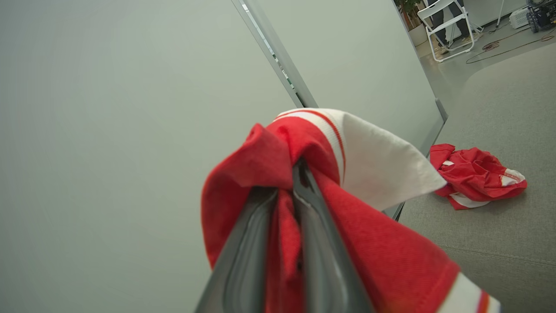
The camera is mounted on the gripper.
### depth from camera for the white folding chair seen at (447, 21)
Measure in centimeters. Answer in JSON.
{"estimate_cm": 299.0}

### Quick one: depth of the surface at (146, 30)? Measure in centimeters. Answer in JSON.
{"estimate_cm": 43.7}

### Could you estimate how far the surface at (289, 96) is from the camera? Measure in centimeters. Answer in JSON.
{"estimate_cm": 64.2}

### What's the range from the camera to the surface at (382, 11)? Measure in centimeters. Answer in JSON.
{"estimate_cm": 95.8}

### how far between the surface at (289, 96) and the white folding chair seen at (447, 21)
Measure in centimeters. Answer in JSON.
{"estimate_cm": 378.3}

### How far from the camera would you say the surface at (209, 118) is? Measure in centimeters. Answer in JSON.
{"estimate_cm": 50.8}

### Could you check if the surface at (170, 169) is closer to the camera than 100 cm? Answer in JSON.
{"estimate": true}

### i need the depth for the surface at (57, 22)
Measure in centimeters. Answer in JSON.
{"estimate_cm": 35.4}

